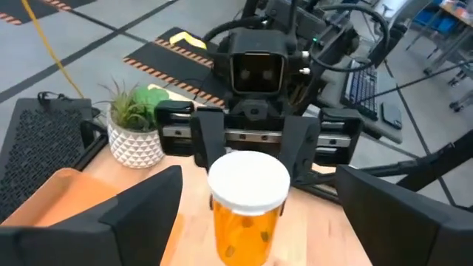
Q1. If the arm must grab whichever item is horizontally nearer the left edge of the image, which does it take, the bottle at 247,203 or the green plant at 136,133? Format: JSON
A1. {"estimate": "the green plant"}

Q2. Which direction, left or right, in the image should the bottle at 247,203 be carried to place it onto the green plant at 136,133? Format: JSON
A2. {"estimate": "left"}

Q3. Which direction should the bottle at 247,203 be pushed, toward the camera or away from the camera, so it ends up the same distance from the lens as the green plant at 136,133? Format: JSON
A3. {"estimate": "away from the camera"}

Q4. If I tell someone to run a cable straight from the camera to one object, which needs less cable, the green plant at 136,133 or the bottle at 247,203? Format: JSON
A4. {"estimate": "the bottle"}

